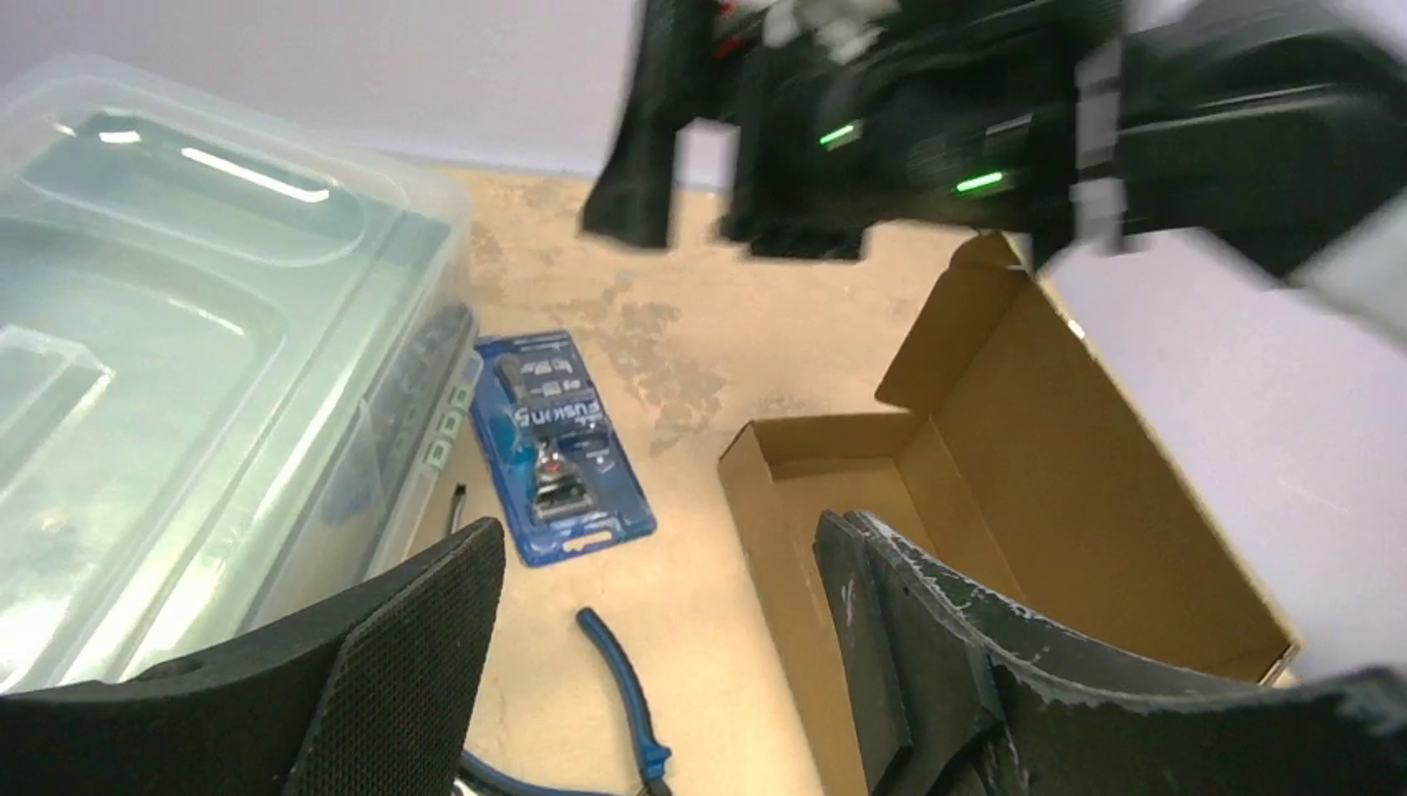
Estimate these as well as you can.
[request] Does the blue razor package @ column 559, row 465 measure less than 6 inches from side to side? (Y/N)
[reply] Y
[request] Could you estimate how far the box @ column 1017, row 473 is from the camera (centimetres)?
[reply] 52.7 centimetres
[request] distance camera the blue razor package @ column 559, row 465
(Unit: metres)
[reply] 0.525 metres
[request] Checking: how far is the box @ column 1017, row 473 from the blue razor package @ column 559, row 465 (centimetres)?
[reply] 33.9 centimetres
